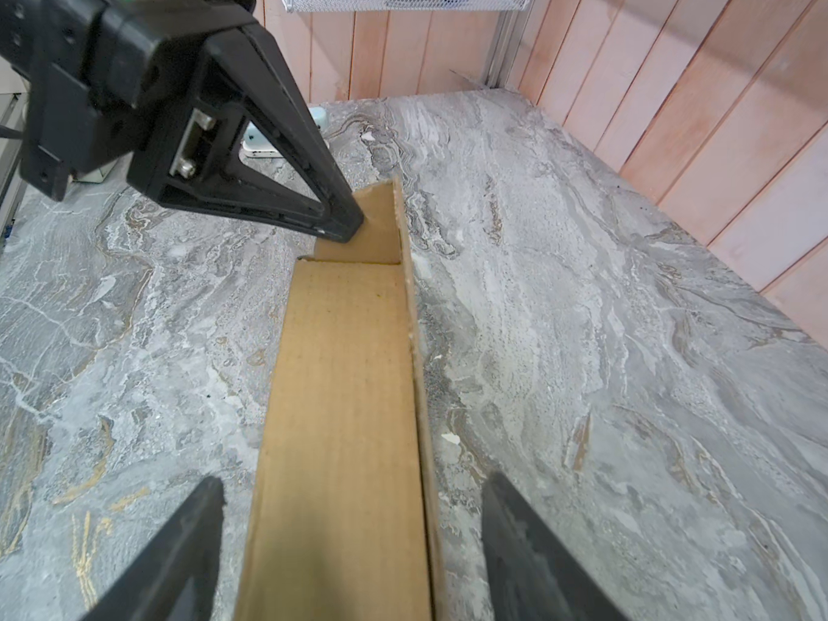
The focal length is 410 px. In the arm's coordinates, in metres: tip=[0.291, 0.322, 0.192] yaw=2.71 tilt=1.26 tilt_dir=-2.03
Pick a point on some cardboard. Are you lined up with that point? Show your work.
Cardboard: at (340, 571)
Spot straight below the gripper: (350, 537)
Offset right in the picture ≈ -0.003 m
Offset up in the picture ≈ -0.008 m
Picture right, in the arm's axes = (cos(yaw), sin(yaw)) = (cos(2.71), sin(2.71)) = (-0.908, 0.418)
Picture up, in the arm's axes = (-sin(yaw), cos(yaw)) = (-0.418, -0.908)
Move = offset right * picture right + offset up * picture up = -0.003 * (-0.908, 0.418) + (-0.008) * (-0.418, -0.908) = (0.006, 0.006) m
New position = tip + move = (0.291, 0.322) + (0.006, 0.006) = (0.297, 0.328) m
Distance to move = sqrt(0.006^2 + 0.006^2) = 0.008 m
Lined up (within 0.02 m)? 0.008 < 0.02, so yes
